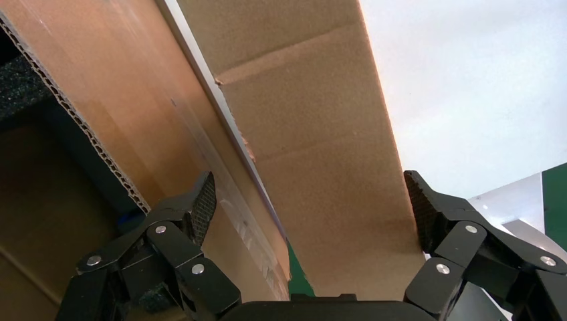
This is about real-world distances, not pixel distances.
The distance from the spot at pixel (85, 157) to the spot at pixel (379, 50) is forty-four centimetres.
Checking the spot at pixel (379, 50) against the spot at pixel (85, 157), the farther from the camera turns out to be the spot at pixel (85, 157).
